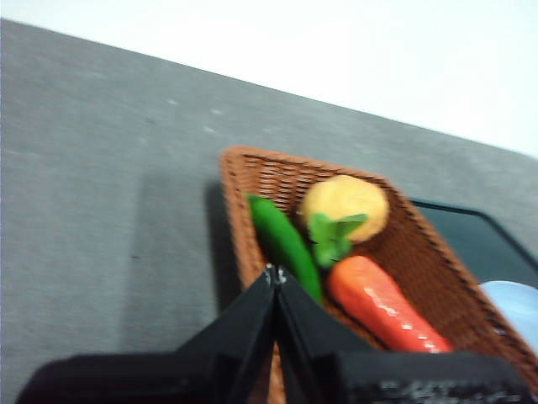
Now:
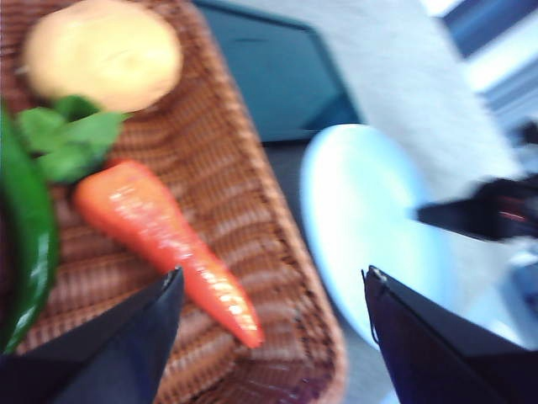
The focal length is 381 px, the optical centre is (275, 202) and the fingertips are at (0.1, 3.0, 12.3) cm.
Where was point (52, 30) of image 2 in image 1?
[319, 187]
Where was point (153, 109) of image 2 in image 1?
[367, 248]
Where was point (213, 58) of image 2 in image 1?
[411, 207]
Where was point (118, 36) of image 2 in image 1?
[355, 188]
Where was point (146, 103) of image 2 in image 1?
[367, 235]
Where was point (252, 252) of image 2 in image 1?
[469, 339]
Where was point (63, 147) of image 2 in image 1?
[326, 241]
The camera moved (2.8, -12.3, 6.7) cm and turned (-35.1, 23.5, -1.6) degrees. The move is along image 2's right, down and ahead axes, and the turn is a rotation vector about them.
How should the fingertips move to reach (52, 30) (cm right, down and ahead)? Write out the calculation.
Match in image 1: (319, 187)
Lens distortion: small
Without the rotation = (319, 187) rotated by (35.1, -23.5, 1.6) degrees = (148, -101)
Parallax in y = -101 - 30 = -131 px
Pixels from centre = -101 - 202 = -303 px
Depth = (focal length * move down - pixels from centre * move ahead) / parallax = (381 * (-12.3) - (-303) * 6.7) / (-131) = (-4686.3 - (-2030.1)) / (-131) = -2656.2 / (-131) = 20.3 cm
Right of the camera = (x - centre x) * depth / focal length = (52 - 275) * 20.3 / 381 = -11.9 cm
Down from the camera = (y - centre y) * depth / focal length = (30 - 202) * 20.3 / 381 = -9.2 cm
From the fingertips = (right, down, depth) - fingertips = (-11.9, -9.2, 20.3) - (0.1, 3.0, 12.3) = (-12.0, -12.2, 8.0) cm
Between the fingers? no
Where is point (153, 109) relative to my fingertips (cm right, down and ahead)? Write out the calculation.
Match in image 1: (367, 248)
Lens distortion: small
Without the rotation = (367, 248) rotated by (35.1, -23.5, 1.6) degrees = (207, -5)
Parallax in y = -5 - 109 = -114 px
Pixels from centre = -5 - 202 = -207 px
Depth = (focal length * move down - pixels from centre * move ahead) / parallax = (381 * (-12.3) - (-207) * 6.7) / (-114) = (-4686.3 - (-1386.9)) / (-114) = -3299.4 / (-114) = 28.9 cm
Right of the camera = (x - centre x) * depth / focal length = (153 - 275) * 28.9 / 381 = -9.3 cm
Down from the camera = (y - centre y) * depth / focal length = (109 - 202) * 28.9 / 381 = -7.1 cm
From the fingertips = (right, down, depth) - fingertips = (-9.3, -7.1, 28.9) - (0.1, 3.0, 12.3) = (-9.4, -10.1, 16.6) cm
Between the fingers? no
